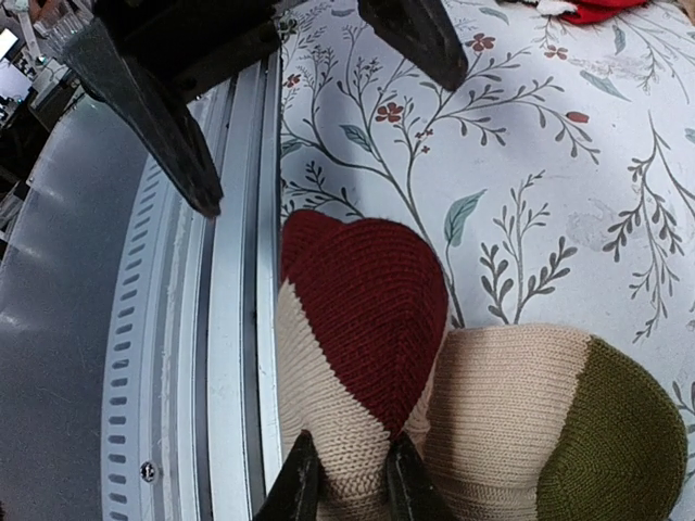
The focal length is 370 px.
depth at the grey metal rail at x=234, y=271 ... 0.177 metres
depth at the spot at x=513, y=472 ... 0.081 metres
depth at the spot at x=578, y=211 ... 0.125 metres
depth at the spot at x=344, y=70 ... 0.219 metres
